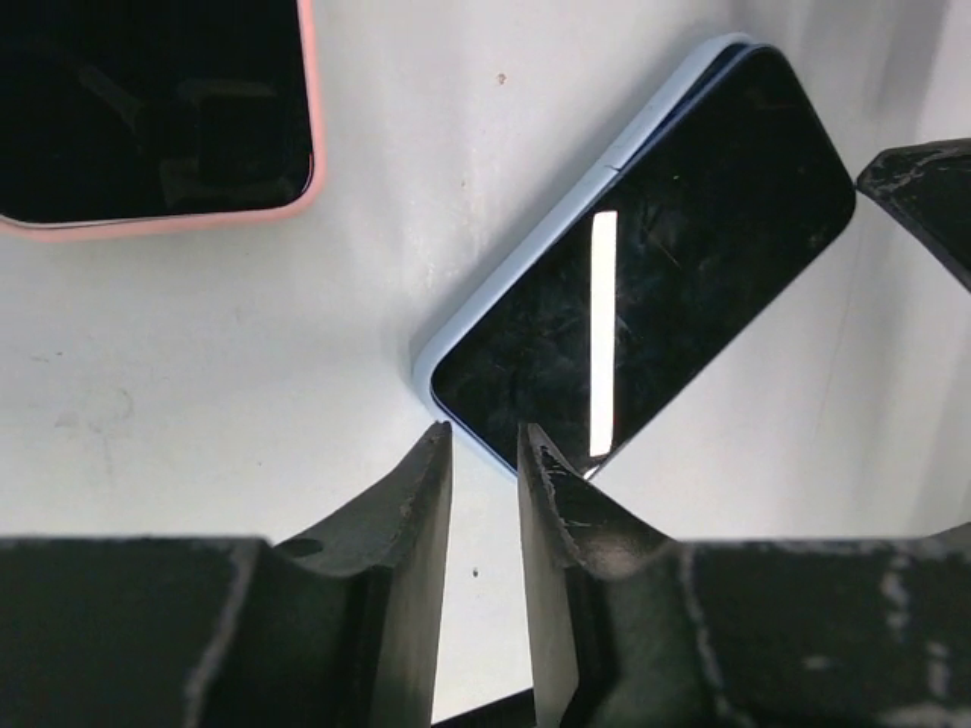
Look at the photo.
Q: For the phone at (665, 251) to switch to the other side of the gripper, must it move right or left in the camera's view?
A: left
Q: Is it true that the phone is anywhere but the right half of the image?
A: no
